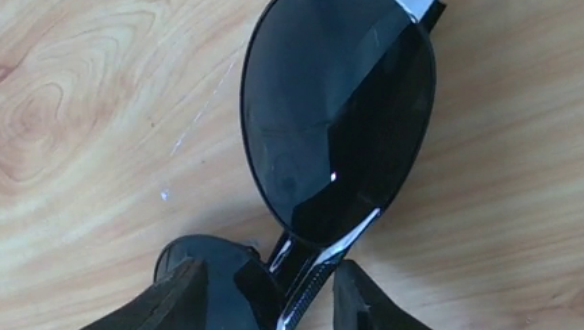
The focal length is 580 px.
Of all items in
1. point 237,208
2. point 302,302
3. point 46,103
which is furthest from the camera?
point 46,103

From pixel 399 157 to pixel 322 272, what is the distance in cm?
3.8

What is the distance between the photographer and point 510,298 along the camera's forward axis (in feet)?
0.460

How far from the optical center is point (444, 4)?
0.133m

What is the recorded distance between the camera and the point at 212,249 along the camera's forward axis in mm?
163

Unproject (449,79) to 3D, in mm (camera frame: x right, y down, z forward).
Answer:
(37, -20, 138)

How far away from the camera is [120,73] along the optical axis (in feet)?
0.615

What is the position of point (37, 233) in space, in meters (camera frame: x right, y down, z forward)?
(-0.100, 0.027, 0.225)

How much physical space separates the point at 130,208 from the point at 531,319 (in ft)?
0.425

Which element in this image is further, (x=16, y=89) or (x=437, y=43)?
(x=16, y=89)

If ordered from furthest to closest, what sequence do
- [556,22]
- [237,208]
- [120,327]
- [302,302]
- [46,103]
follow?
1. [46,103]
2. [237,208]
3. [302,302]
4. [556,22]
5. [120,327]

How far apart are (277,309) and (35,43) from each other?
12.8 cm

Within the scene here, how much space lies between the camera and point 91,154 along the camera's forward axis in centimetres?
20.1

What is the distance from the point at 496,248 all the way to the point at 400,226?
0.024 m

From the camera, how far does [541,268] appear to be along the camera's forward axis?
13.5 cm

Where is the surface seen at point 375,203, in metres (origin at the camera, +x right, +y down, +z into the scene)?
(0.019, 0.009, 0.131)

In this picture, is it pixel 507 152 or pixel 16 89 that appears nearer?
pixel 507 152

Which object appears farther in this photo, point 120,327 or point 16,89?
point 16,89

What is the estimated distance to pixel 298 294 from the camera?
0.149 m

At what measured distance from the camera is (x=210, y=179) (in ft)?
0.585

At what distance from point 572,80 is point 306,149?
0.059m

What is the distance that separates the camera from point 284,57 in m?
0.134
